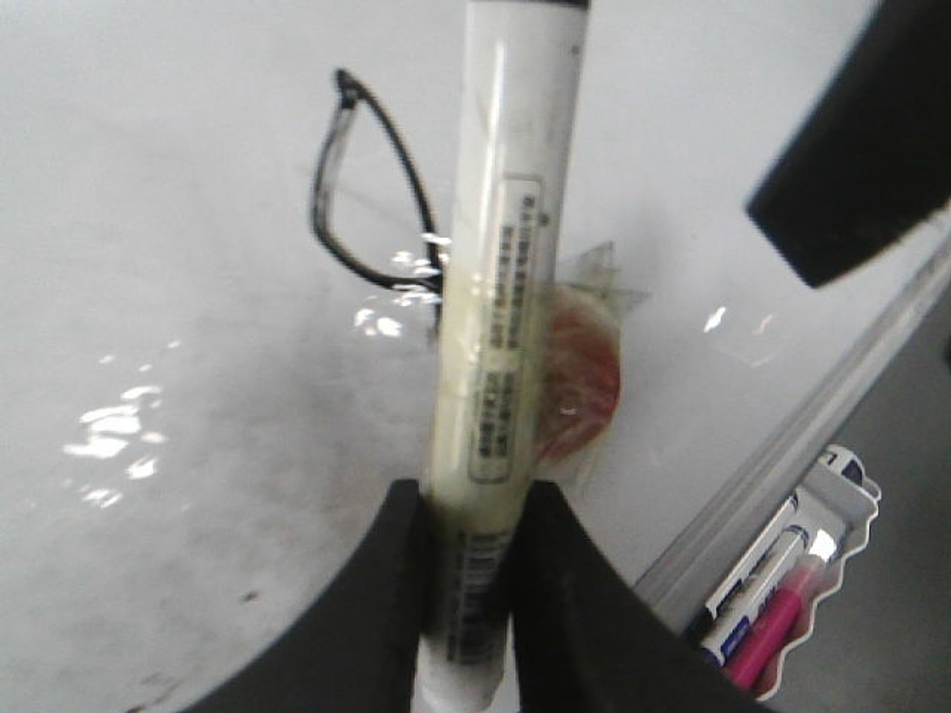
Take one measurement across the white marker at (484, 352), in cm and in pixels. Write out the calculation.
Physical size ~ 1.3 cm
Edge pixels: (441, 349), (540, 358)
Apparent size = sqrt((540 - 441)**2 + (358 - 349)**2) = 99 px
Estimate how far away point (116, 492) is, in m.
0.131
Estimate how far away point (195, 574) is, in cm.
13.8
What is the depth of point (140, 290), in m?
0.138
